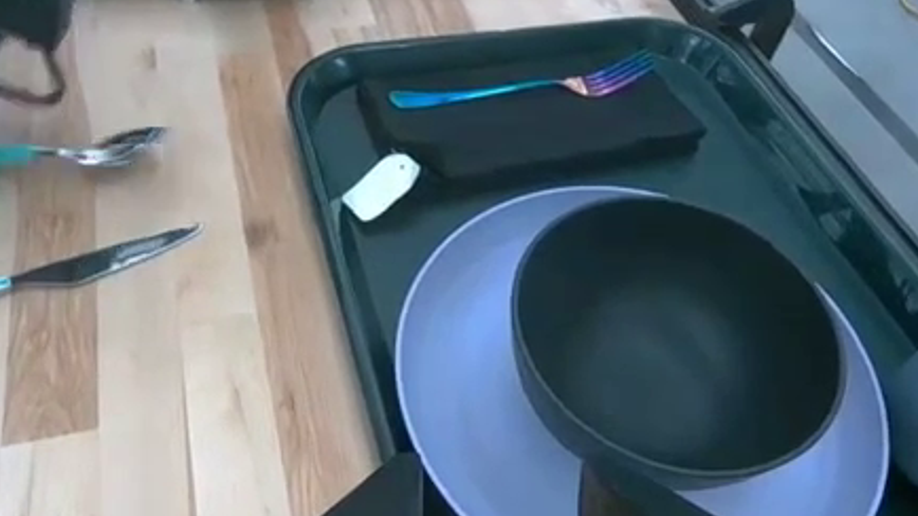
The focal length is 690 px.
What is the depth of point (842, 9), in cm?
257.0
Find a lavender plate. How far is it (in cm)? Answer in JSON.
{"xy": [502, 468], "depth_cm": 34.8}
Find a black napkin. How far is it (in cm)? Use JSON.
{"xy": [525, 132], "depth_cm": 49.0}
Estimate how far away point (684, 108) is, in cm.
51.8
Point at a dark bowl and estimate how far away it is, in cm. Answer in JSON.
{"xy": [675, 335], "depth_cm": 36.4}
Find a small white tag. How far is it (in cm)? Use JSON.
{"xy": [371, 197], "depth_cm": 43.8}
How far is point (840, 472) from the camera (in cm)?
34.1
